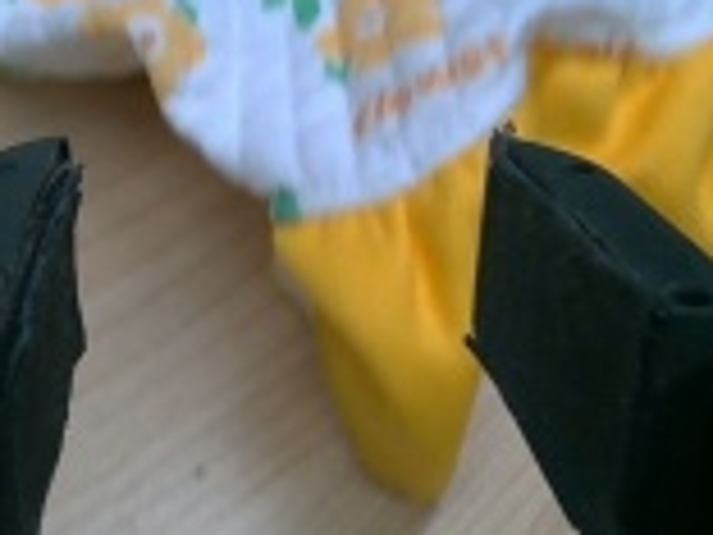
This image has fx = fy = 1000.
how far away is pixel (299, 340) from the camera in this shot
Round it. It's 22cm away.
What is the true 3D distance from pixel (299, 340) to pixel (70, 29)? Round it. Looks like 9cm.
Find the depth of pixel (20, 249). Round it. It's roughly 8cm from the lens.
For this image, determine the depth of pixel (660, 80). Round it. Approximately 21cm.
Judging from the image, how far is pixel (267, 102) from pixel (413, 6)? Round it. Just about 4cm.
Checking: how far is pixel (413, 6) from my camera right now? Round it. I'd say 21cm.
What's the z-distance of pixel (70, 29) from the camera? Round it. Close to 22cm.
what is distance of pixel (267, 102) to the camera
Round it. Roughly 20cm.
